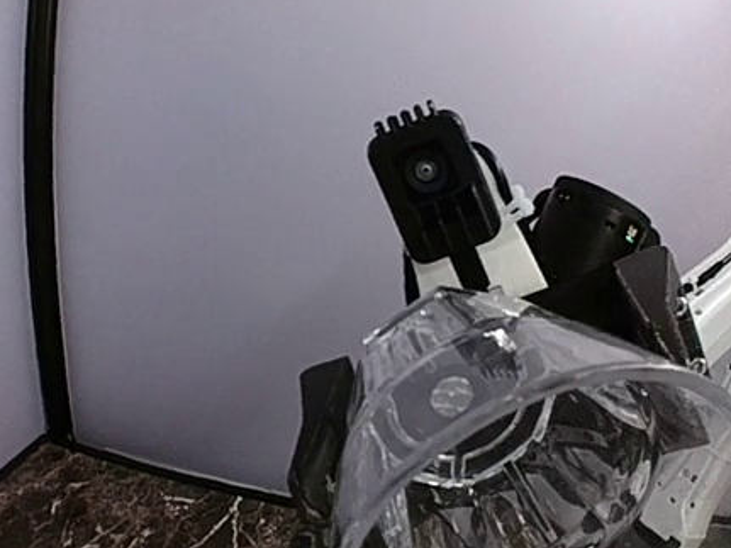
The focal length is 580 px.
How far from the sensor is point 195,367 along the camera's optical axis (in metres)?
0.729

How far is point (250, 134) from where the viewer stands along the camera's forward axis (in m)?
0.635

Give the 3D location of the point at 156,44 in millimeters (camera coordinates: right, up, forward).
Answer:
(-245, 270, 621)

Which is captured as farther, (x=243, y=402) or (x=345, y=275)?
(x=243, y=402)

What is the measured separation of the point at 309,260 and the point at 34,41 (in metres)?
0.454

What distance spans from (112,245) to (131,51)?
0.248 m

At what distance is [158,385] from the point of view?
2.451 feet

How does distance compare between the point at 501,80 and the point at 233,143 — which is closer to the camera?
the point at 501,80

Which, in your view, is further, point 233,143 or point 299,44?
point 233,143

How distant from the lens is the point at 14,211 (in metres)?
0.654

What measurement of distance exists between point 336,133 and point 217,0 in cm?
20.8

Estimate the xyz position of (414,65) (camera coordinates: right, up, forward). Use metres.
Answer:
(0.054, 0.220, 0.589)

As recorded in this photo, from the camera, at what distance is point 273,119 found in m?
0.626

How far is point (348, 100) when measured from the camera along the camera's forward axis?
1.999ft

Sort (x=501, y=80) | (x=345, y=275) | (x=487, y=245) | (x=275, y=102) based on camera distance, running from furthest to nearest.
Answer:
(x=345, y=275), (x=275, y=102), (x=501, y=80), (x=487, y=245)

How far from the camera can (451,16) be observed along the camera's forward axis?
0.568 metres

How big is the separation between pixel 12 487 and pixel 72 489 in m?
0.080

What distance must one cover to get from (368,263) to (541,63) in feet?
0.955

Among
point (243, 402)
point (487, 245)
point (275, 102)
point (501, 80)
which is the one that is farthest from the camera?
point (243, 402)

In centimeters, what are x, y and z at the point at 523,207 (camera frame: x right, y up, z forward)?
(6.4, 2.6, 22.8)

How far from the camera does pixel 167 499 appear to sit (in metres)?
0.647

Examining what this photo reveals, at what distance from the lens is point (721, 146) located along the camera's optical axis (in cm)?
55.9

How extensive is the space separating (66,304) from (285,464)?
14.77 inches
